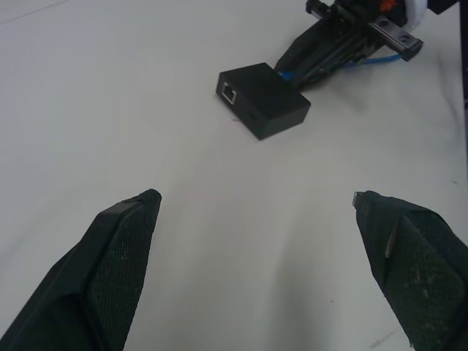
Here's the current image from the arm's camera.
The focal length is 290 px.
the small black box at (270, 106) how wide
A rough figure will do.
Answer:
Roughly 6 centimeters.
